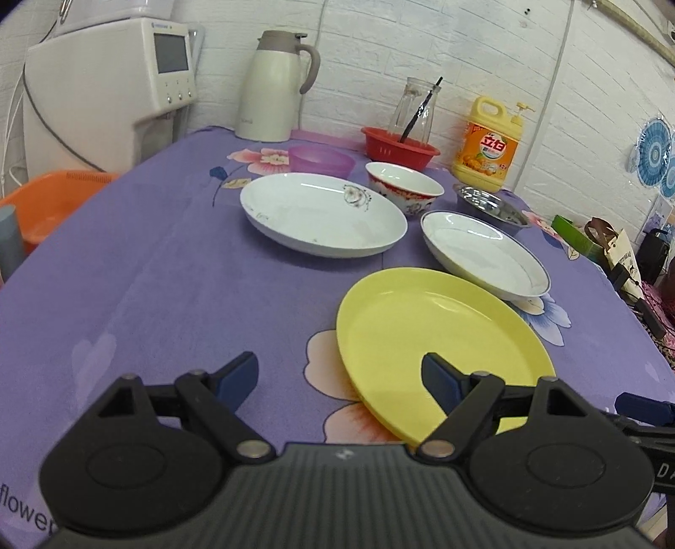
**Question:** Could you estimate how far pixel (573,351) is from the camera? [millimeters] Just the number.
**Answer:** 270

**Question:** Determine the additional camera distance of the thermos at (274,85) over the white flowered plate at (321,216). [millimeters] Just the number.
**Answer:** 188

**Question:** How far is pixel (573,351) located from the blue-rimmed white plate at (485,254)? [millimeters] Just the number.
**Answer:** 172

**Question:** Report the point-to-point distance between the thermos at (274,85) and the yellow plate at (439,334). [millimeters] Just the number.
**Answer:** 585

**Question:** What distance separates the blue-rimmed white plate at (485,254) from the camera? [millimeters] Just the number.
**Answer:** 385

